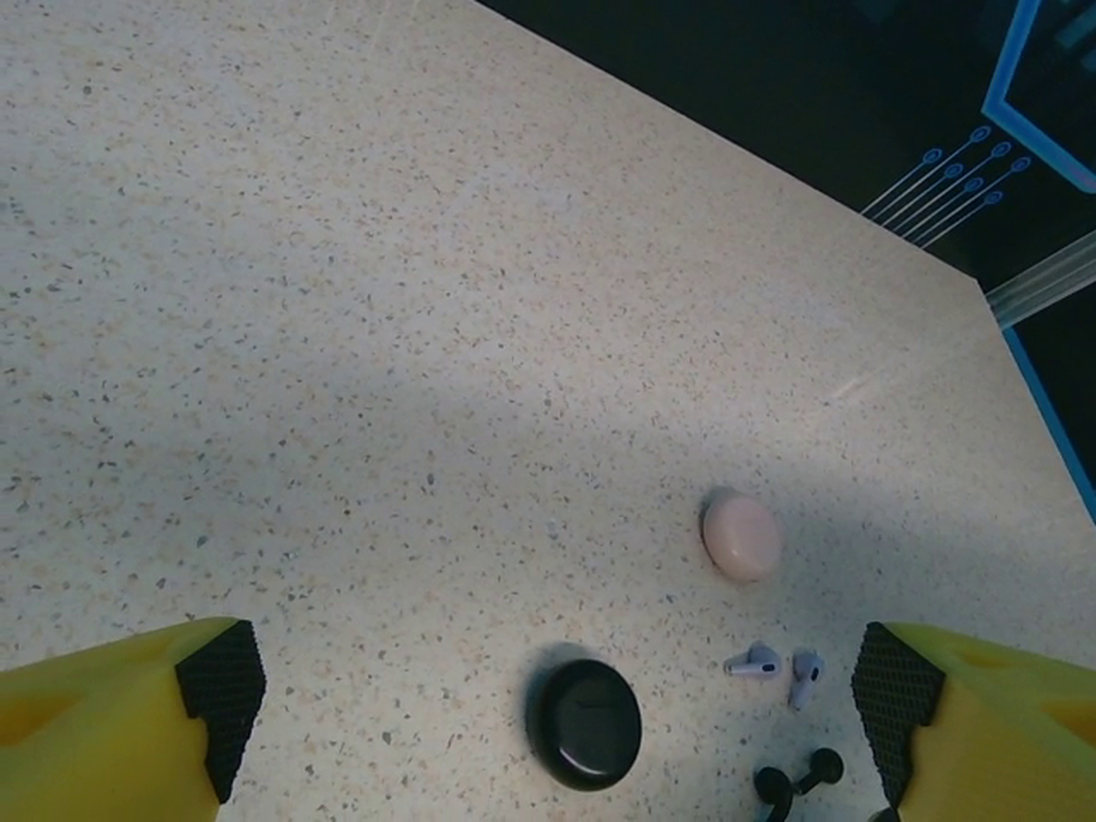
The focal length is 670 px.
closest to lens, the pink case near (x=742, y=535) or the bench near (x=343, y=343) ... The bench
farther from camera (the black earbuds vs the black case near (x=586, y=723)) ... The black earbuds
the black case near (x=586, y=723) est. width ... 4.8 cm
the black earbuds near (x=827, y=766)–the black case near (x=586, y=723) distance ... 15.2 cm
